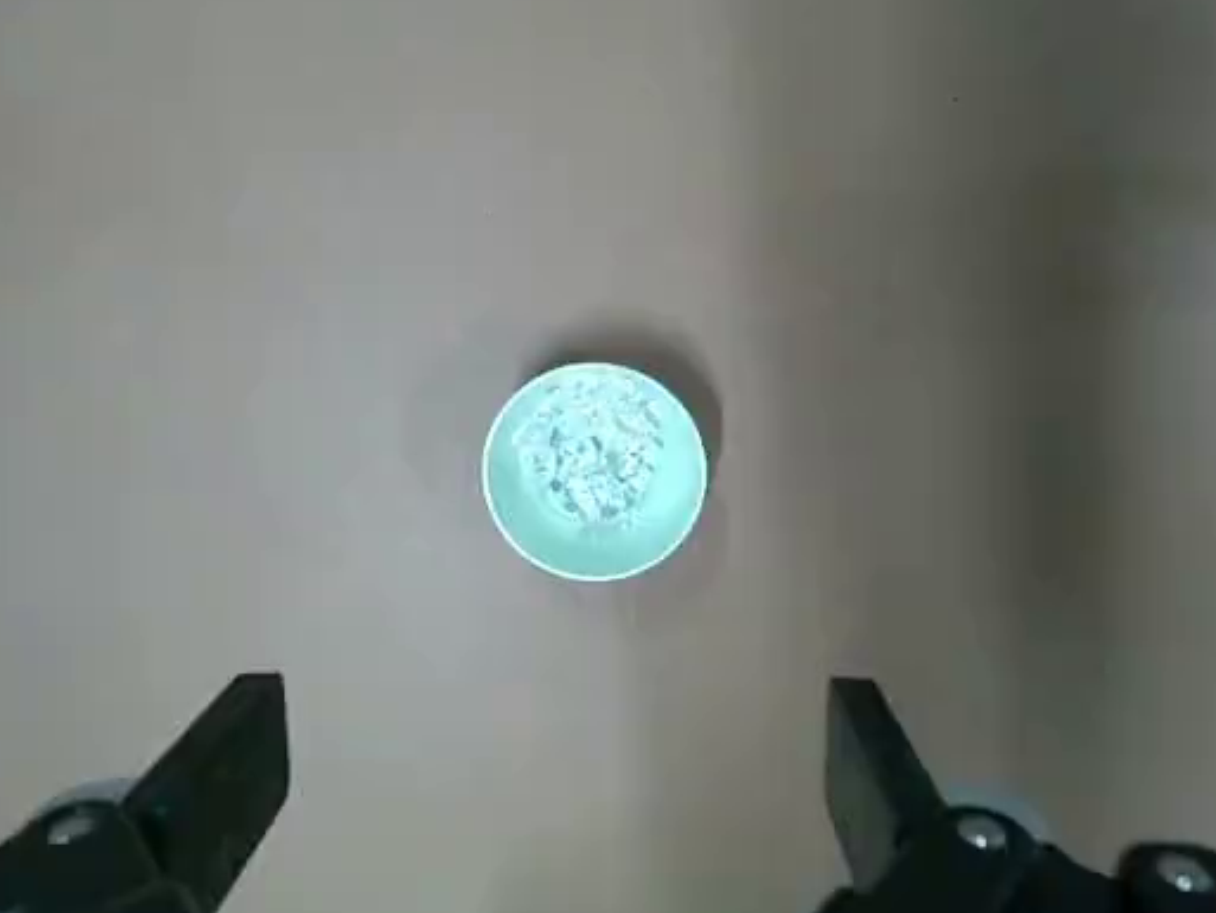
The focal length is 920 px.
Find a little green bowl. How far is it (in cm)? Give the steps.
Pixel: (567, 546)
Endpoints: (482, 471), (707, 471)
Apparent size = 707 − 482 = 225 px
True size ≈ 14.0 cm
Distance from the camera = focal length × true size ÷ apparent size = 920 × 14.0 ÷ 225 = 57.2 cm
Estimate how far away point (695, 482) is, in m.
0.574
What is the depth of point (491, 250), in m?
0.589
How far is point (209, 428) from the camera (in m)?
0.608
